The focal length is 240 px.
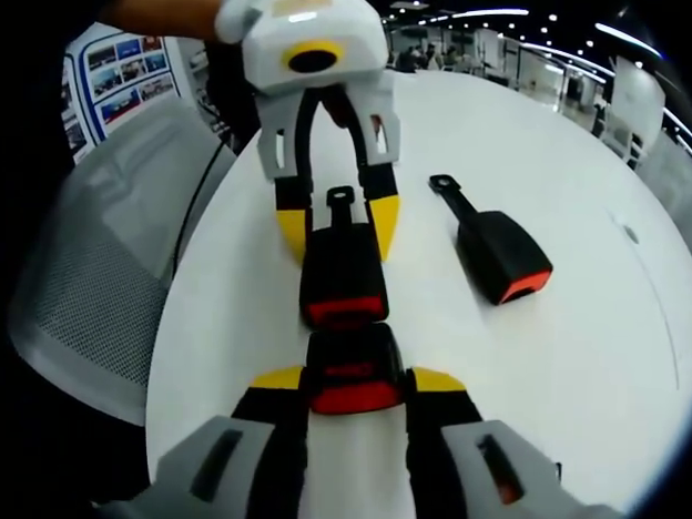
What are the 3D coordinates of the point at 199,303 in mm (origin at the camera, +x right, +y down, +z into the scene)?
(-129, 37, 173)

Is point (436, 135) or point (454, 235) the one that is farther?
point (436, 135)

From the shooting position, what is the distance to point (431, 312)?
0.14m

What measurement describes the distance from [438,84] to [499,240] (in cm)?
89.3

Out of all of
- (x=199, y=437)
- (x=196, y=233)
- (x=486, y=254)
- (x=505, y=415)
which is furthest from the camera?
(x=196, y=233)

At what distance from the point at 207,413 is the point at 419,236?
0.21m

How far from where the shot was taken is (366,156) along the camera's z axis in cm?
14.2

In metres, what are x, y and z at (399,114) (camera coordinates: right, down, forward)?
(0.107, -0.294, 0.399)

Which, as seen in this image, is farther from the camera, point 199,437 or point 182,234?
point 182,234

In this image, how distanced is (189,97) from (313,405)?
2.50 metres

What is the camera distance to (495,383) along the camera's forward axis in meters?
0.10

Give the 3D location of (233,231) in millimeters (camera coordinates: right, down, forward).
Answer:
(-119, -30, 225)

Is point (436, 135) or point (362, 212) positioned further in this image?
point (436, 135)

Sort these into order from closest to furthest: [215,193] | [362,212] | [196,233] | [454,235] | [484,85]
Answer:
[454,235], [362,212], [196,233], [215,193], [484,85]

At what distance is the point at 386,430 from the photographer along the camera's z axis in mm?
101

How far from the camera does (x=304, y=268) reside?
141 millimetres

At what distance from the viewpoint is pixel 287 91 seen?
117mm

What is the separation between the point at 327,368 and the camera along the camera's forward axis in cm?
10.1

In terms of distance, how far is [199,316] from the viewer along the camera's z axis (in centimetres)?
16.4

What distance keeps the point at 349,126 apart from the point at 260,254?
12.9cm

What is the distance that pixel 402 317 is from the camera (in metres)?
0.14

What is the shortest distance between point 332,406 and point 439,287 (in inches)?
4.10

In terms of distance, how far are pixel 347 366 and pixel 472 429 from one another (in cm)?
6.4
